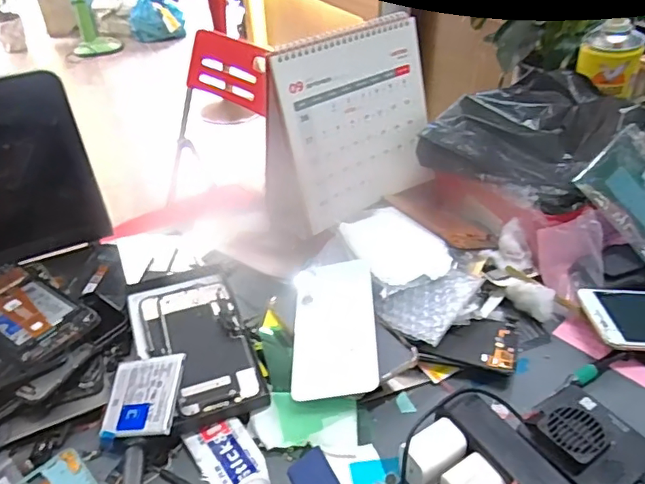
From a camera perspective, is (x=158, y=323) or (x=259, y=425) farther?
(x=158, y=323)

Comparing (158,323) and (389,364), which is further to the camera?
(158,323)

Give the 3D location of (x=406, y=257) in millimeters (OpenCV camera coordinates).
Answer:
(86, 16, 545)

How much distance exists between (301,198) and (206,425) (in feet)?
0.89

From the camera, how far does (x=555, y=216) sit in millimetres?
543

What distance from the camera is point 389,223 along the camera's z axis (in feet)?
1.94

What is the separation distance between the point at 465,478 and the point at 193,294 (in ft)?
1.01

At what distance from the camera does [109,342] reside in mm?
492

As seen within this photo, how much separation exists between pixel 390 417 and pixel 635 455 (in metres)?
0.18

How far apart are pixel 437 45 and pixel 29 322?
5.919 ft

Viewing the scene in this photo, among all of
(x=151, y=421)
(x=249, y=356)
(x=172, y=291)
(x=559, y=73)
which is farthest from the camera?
(x=559, y=73)

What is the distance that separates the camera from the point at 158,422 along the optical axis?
16.28 inches

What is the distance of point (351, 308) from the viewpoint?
19.96 inches

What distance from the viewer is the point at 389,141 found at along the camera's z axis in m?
0.65

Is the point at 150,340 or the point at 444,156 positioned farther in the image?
the point at 444,156

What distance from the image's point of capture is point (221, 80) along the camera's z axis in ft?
4.12

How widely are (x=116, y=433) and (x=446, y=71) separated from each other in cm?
183.6

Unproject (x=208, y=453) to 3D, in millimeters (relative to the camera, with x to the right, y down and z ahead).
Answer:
(-93, 172, 429)

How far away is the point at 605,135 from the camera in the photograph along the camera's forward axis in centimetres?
61.1

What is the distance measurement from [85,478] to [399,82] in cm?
52.0

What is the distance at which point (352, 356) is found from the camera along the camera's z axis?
463 mm

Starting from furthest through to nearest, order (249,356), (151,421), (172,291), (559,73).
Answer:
1. (559,73)
2. (172,291)
3. (249,356)
4. (151,421)

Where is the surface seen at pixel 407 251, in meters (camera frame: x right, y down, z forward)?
(0.089, 0.010, 0.551)
